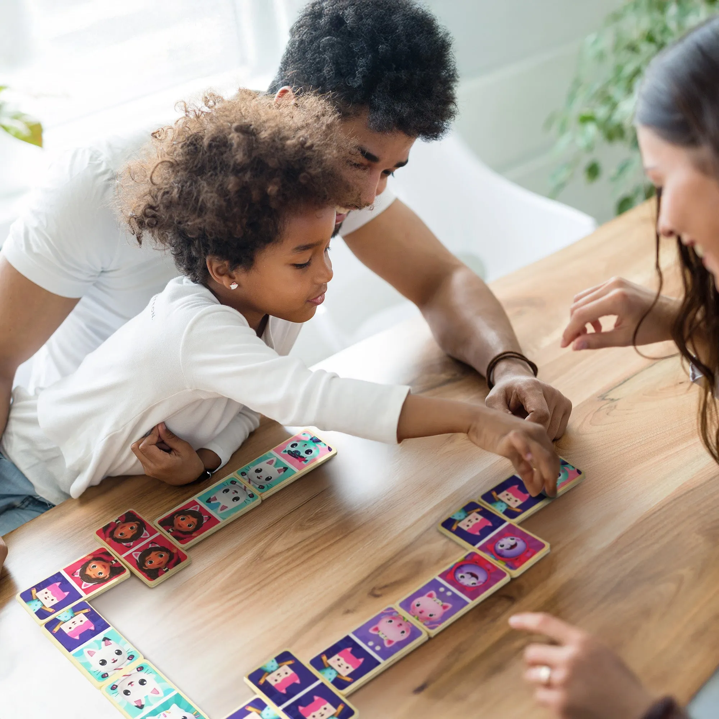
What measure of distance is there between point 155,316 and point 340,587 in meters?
0.47

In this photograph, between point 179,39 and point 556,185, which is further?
point 556,185

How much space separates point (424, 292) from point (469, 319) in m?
0.19

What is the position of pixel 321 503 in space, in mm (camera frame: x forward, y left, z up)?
(1084, 52, -195)

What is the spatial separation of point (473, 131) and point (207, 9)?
1.03 m

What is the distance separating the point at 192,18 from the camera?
7.11 ft

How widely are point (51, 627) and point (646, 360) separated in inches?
37.7

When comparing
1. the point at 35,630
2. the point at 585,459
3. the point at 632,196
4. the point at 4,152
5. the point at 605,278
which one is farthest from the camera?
the point at 632,196

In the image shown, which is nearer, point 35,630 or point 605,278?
point 35,630

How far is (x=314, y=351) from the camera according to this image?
2148mm

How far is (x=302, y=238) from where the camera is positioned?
43.6 inches

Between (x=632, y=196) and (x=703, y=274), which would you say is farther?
(x=632, y=196)

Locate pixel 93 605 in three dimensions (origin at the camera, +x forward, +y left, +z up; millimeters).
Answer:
(967, 321, -297)

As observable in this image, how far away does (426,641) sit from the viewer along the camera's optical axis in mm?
875

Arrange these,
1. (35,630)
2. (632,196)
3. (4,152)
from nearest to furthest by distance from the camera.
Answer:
(35,630) → (4,152) → (632,196)

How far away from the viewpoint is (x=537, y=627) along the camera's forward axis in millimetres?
809

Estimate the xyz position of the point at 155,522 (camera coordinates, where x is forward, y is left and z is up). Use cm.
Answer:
(107, 27, -22)

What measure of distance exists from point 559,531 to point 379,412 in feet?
0.88

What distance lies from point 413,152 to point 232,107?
4.00 feet

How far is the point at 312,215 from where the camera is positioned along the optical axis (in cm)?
110

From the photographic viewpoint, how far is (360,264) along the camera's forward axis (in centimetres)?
228

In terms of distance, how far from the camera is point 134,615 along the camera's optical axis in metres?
0.95

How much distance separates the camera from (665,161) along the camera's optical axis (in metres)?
0.84
